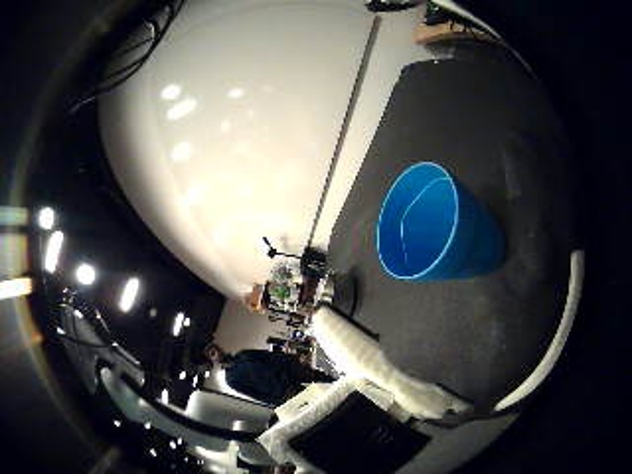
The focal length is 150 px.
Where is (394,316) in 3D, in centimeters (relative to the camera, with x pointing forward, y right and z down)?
(25.5, 15.8, 16.4)

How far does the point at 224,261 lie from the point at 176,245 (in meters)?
1.286

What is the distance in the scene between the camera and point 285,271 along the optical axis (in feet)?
5.878

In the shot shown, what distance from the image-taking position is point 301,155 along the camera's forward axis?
2.602ft

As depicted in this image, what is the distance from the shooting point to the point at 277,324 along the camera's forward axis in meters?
5.081

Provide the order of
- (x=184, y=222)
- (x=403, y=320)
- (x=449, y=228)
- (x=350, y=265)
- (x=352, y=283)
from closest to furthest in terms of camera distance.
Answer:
1. (x=449, y=228)
2. (x=403, y=320)
3. (x=352, y=283)
4. (x=350, y=265)
5. (x=184, y=222)

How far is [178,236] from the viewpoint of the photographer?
1.977 m

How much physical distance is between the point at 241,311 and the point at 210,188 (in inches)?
221.86

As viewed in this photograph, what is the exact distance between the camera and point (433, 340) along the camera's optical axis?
145mm

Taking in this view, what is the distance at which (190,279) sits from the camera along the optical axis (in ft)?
11.719

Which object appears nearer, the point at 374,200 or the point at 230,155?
the point at 374,200

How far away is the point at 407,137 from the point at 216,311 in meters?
6.629

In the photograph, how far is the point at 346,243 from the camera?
2.371 ft

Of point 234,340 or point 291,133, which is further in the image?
point 234,340

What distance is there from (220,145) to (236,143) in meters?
0.135

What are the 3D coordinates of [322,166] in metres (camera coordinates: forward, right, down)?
(0.827, 0.048, -0.392)

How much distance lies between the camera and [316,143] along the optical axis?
0.722m

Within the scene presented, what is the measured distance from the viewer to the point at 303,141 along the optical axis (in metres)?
0.726

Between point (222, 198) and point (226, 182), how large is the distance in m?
0.203

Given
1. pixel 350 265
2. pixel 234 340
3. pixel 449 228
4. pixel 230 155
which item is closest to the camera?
pixel 449 228

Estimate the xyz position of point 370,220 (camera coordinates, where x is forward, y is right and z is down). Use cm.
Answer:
(50.2, 19.3, -4.9)

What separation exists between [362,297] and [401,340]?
0.209m
